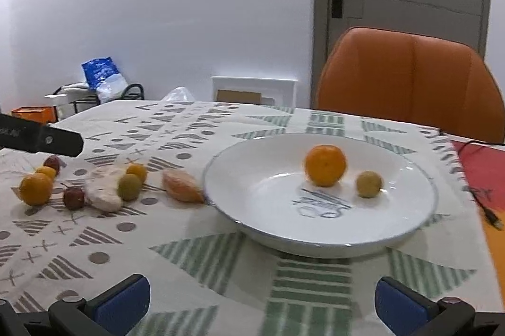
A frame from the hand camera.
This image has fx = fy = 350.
**Question:** Using the green fruit at 128,187 as the anchor, say whether the white plate at 256,181 is right or left of it in the image.
**Answer:** right

**Question:** Does the orange at 325,164 measure wider than 2.6 centimetres? Yes or no?
**Answer:** yes

**Question:** Horizontally in the photo, is the path from the orange at 325,164 to the green fruit at 128,187 to the right or to the left?
**Answer:** left

